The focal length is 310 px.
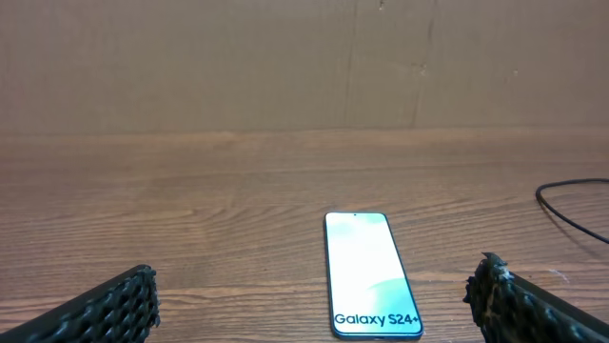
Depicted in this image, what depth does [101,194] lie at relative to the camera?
1.356ft

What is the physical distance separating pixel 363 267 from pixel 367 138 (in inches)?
12.98

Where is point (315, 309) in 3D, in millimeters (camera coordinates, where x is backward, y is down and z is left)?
(-273, 121, -9)

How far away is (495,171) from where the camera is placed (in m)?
0.491

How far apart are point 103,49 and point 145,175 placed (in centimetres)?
24.4

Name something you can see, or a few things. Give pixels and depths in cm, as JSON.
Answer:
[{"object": "brown cardboard wall", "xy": [286, 67], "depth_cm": 56.1}]

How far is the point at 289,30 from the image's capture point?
1.747 ft

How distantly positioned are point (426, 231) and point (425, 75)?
35.5 cm

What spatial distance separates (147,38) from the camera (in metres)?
0.515

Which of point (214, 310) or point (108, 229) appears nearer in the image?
point (214, 310)

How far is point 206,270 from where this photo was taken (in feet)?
1.012

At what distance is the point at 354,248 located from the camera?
1.069 ft

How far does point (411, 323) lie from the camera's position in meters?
0.254

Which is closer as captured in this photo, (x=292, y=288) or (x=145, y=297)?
(x=145, y=297)

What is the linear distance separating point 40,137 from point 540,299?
733 mm

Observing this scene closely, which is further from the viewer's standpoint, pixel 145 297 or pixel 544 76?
pixel 544 76

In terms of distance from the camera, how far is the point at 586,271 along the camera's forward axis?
1.040 ft

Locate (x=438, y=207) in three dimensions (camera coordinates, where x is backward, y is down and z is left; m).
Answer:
(-0.407, 0.046, -0.175)
